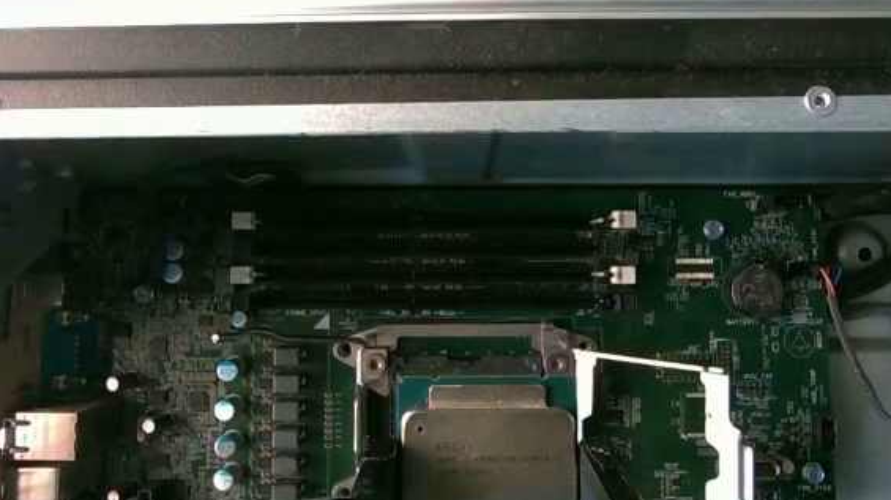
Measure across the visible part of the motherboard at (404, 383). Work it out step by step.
Actual span ≈ 30.4 cm
Endpoints: (42, 378), (827, 389)
Span in the image = √((827 - 42)² + (389 - 378)²) = 785 px
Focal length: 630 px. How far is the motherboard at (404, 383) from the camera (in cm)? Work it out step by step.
Distance from the camera = focal length × actual span / span in the image = 630 × 30.4 / 785 = 24.4 cm
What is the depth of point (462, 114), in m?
0.10
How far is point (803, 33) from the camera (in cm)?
9.9
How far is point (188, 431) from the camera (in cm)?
24.4
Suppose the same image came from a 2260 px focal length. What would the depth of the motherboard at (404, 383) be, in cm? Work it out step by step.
Distance from the camera = focal length × actual span / span in the image = 2260 × 30.4 / 785 = 87.5 cm
